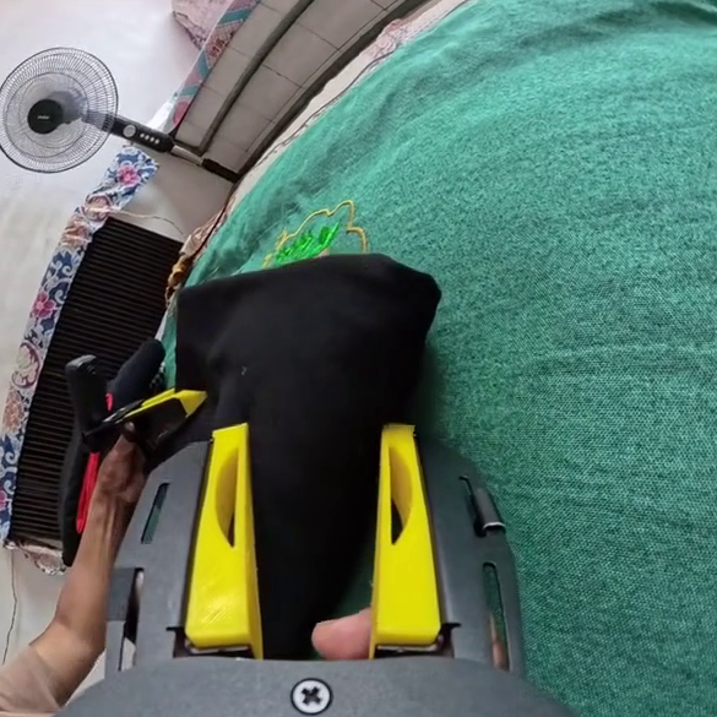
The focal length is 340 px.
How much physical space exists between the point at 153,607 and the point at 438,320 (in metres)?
0.164

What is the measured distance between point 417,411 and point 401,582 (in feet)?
0.305

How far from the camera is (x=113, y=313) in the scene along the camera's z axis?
114.0 cm

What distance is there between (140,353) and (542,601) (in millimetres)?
913

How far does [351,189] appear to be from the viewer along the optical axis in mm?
318

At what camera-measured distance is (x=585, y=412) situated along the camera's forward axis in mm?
105

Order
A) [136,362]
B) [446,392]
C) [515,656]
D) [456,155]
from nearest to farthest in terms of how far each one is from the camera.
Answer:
1. [515,656]
2. [446,392]
3. [456,155]
4. [136,362]

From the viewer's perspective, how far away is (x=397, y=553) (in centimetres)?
8.3

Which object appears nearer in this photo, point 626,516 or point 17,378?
point 626,516

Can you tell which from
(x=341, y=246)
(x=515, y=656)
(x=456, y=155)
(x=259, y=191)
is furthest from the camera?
(x=259, y=191)

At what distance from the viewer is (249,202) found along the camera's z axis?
593 millimetres

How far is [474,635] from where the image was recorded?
62 millimetres

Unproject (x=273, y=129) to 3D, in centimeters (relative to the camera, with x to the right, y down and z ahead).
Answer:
(-33.1, -100.5, 132.3)

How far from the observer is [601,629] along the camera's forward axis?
0.228ft

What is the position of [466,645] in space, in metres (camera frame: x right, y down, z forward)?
(0.027, 0.064, 0.059)

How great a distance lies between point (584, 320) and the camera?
0.116m

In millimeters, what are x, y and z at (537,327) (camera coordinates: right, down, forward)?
(71, -15, 130)

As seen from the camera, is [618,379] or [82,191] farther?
[82,191]

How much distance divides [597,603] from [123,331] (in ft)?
4.868

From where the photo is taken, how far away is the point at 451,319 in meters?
0.166

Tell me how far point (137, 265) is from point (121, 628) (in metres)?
1.490

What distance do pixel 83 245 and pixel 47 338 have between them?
1.272 ft

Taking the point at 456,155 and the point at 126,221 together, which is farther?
the point at 126,221
